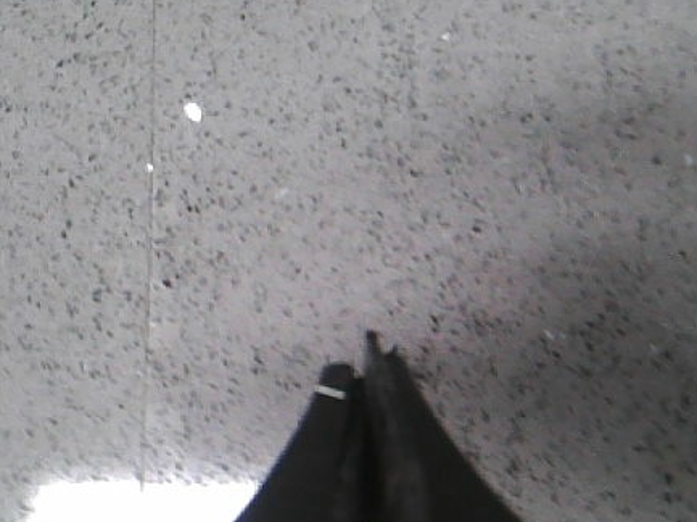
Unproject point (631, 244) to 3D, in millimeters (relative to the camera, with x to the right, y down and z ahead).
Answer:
(82, -5, 230)

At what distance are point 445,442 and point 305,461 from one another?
0.052 feet

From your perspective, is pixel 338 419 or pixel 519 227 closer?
pixel 338 419

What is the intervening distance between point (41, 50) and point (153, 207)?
67mm

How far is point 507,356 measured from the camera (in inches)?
9.09

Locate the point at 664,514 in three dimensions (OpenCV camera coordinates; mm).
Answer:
(85, 68, 221)

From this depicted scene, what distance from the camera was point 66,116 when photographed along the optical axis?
256mm

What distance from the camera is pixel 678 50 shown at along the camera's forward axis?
23.4 centimetres

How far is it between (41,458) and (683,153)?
8.30 inches

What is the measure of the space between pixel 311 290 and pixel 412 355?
0.117 feet

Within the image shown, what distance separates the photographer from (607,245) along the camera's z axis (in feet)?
0.76

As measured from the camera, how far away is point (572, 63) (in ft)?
0.78

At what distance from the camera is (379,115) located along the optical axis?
0.24 meters

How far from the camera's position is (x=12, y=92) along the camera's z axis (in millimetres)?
260

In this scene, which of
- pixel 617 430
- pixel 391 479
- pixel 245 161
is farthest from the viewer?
pixel 245 161

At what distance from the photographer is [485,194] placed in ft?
0.78

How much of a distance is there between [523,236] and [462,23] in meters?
0.07

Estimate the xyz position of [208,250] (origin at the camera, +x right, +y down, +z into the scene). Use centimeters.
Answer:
(-4.3, -0.3, 24.5)

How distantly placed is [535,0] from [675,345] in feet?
0.36

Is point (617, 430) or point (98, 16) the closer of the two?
point (617, 430)

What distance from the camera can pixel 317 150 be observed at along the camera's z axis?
0.24 metres

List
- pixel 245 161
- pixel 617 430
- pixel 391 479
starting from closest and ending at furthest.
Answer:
pixel 391 479
pixel 617 430
pixel 245 161

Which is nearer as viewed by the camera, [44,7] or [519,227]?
[519,227]
